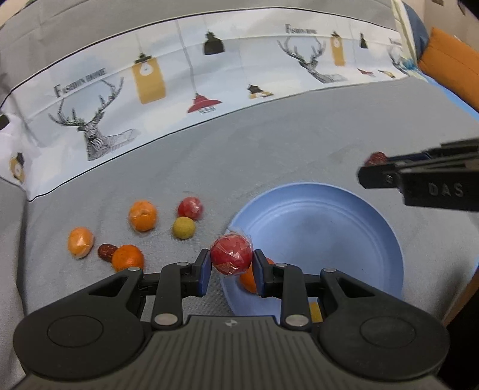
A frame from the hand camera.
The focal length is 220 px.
How wide is the red fruit seen at (x=190, y=207), so I know how far to open the claw?
[A] 3.0 cm [B] 1.4 cm [C] 0.6 cm
-> A
Find the depth of the blue plate.
[A] 9.7 cm [B] 39.7 cm [C] 15.5 cm [D] 24.8 cm
-> D
